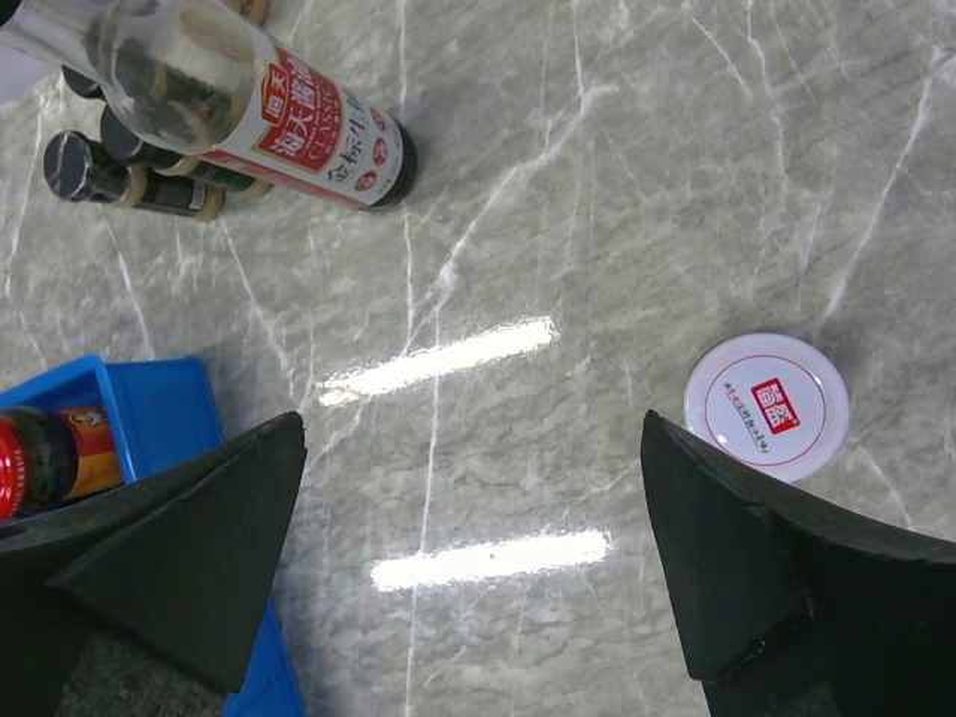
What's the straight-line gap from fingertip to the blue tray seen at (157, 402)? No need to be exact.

0.34 m

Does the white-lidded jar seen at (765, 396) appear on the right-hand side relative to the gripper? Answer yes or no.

yes

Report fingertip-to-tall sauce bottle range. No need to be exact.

0.18 m

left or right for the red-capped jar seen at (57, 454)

left

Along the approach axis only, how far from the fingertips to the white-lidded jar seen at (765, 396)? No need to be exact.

0.06 m

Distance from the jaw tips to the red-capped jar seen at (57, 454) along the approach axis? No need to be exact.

0.09 m

